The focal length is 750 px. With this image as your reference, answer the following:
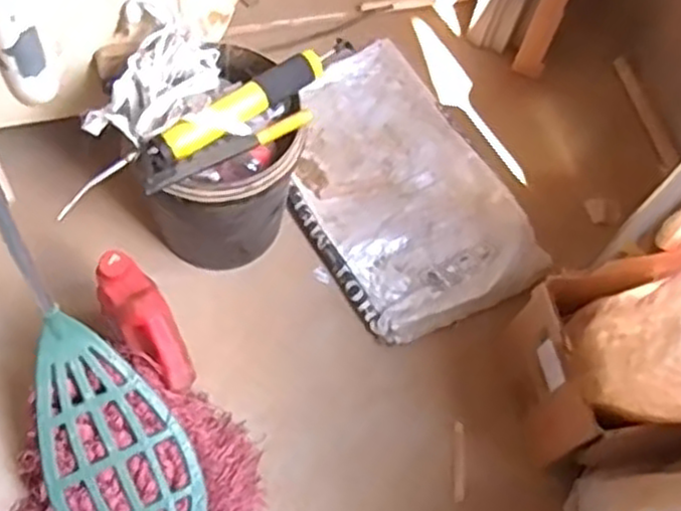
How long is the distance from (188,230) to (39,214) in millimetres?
423

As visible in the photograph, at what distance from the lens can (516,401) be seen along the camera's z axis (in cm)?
158.6

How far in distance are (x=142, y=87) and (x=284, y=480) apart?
816mm

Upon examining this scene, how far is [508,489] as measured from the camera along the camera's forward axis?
1.532m

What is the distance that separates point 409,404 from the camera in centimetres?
159.3

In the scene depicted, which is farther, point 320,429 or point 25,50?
point 320,429

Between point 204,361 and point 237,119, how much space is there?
55.2cm

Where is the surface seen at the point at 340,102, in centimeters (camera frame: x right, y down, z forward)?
(-0.4, -38.7, 190.3)

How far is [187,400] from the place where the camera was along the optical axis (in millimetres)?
1453

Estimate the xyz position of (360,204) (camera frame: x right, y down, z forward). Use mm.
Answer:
(43, -118, 1764)

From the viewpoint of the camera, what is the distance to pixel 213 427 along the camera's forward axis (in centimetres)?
146.5

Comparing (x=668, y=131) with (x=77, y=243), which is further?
(x=668, y=131)

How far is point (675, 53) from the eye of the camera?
6.118ft

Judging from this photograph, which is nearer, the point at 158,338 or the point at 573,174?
the point at 158,338

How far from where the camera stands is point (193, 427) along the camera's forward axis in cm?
143.1

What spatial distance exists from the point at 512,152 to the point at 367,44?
0.464 metres

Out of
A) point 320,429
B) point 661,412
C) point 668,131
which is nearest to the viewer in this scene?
point 661,412

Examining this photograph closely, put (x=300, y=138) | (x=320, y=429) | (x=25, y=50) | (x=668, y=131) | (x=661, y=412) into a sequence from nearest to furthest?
(x=25, y=50) → (x=661, y=412) → (x=300, y=138) → (x=320, y=429) → (x=668, y=131)

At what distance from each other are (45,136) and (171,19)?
0.433 meters

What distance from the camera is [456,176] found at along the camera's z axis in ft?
5.938

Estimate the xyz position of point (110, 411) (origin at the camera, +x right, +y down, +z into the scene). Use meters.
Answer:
(-0.434, 0.294, 1.373)

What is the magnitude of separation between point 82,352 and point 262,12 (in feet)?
3.657

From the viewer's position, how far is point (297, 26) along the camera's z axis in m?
2.029
